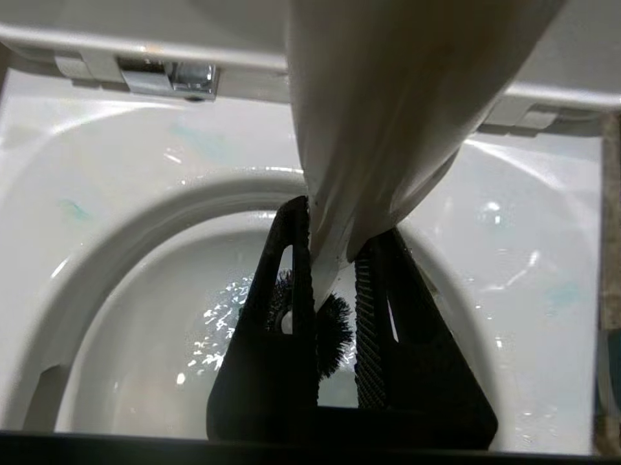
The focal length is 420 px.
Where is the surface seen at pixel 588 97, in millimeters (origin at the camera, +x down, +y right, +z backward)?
(-71, 146, -226)

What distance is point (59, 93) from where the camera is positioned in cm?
25.6

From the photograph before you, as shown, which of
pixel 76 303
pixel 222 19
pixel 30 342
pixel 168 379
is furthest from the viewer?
pixel 168 379

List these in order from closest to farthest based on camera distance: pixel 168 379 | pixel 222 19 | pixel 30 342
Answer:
pixel 222 19 → pixel 30 342 → pixel 168 379

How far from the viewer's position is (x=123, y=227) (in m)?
0.25

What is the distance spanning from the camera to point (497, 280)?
0.26 metres

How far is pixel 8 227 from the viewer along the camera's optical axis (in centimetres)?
24.0

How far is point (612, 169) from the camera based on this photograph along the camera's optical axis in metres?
0.70

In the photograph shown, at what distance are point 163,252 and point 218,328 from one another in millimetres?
118

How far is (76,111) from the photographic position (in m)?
0.26

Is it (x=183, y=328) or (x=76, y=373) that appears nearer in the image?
(x=76, y=373)

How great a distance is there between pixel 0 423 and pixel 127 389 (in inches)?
4.15

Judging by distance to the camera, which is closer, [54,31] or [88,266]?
[54,31]

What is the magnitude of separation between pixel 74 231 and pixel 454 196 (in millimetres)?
232

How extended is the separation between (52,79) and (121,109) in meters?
0.05

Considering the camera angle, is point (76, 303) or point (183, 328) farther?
point (183, 328)

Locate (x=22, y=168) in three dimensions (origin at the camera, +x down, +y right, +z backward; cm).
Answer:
(-4.0, -17.8, -24.6)

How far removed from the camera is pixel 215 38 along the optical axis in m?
0.21

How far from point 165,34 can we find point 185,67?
0.081ft

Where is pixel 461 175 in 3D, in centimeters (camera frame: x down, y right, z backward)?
(-3.5, 9.2, -26.2)

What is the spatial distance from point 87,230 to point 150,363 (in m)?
0.14

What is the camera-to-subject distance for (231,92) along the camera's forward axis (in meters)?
0.26

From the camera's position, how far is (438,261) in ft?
0.84
